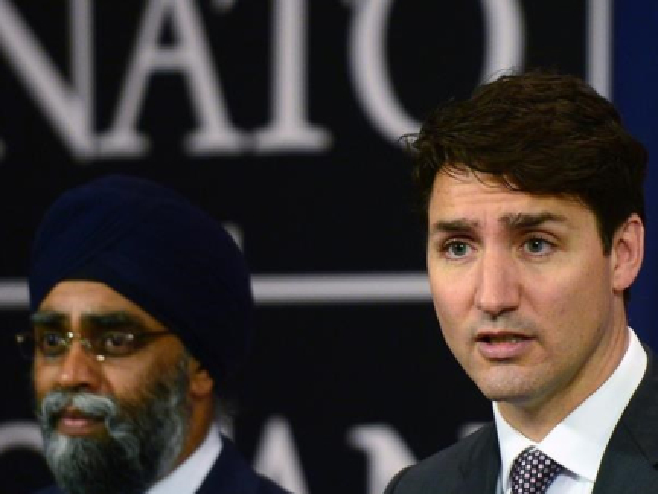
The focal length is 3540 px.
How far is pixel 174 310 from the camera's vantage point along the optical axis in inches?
246

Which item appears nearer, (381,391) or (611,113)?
(611,113)

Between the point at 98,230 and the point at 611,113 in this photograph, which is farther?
the point at 98,230

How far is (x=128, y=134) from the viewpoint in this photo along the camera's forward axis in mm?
8390

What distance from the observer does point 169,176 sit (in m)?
8.33

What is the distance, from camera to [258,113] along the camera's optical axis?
8.25 meters

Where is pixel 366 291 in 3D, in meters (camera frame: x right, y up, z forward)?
(0.09, -0.10, 8.11)

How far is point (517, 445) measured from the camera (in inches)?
189

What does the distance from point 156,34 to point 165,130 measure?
0.75 ft

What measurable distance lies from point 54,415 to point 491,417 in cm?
193

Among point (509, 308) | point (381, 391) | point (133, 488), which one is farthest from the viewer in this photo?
point (381, 391)

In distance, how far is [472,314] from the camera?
15.1 feet

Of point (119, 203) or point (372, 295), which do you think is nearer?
point (119, 203)

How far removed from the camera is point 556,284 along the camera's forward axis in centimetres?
460

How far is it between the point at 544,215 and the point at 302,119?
3.62m

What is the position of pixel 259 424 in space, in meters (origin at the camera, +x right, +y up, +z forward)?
(-0.16, -0.41, 8.19)

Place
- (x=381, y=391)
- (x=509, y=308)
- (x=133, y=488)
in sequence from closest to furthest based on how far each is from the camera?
(x=509, y=308)
(x=133, y=488)
(x=381, y=391)

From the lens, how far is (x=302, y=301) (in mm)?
8196

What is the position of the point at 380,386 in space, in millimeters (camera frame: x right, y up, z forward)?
(116, -318, 8076)

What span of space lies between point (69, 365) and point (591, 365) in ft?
5.27

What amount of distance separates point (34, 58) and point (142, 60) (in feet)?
1.00

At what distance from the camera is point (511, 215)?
181 inches

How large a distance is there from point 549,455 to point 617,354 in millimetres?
182
